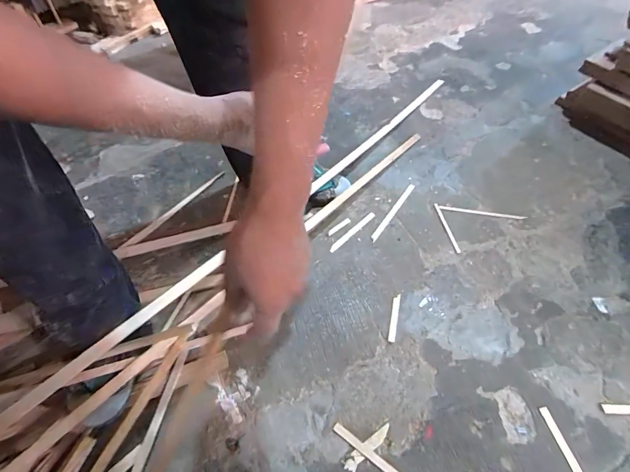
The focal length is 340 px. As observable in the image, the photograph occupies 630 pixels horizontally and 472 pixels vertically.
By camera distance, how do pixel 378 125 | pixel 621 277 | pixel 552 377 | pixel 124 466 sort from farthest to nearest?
pixel 378 125, pixel 621 277, pixel 552 377, pixel 124 466

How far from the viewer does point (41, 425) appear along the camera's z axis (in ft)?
1.71

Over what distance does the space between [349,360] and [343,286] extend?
15.1 cm

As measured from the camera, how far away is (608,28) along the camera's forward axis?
1.39 m

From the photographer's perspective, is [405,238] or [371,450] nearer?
[371,450]

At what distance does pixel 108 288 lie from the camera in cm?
51.3

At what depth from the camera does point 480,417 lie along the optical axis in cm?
56.1

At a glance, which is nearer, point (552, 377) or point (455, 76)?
point (552, 377)

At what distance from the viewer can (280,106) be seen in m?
0.28

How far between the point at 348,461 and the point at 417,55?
1.32 metres

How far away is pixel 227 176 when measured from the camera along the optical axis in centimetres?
88.1

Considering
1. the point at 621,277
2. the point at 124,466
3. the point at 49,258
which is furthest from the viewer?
the point at 621,277

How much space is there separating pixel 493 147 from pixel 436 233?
384 mm

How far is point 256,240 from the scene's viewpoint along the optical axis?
0.998 feet

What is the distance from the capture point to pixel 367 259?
742mm

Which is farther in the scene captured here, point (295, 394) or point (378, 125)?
point (378, 125)

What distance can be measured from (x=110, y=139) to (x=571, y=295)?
1170mm

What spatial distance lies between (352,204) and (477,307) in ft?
1.17

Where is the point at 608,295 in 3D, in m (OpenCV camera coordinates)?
(0.586, 0.119, 0.684)

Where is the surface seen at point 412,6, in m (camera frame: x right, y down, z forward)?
(0.445, -1.042, 1.555)

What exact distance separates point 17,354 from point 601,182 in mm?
1341

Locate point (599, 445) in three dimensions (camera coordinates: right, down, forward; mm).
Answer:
(443, 326, 533)

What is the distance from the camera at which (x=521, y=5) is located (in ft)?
5.43
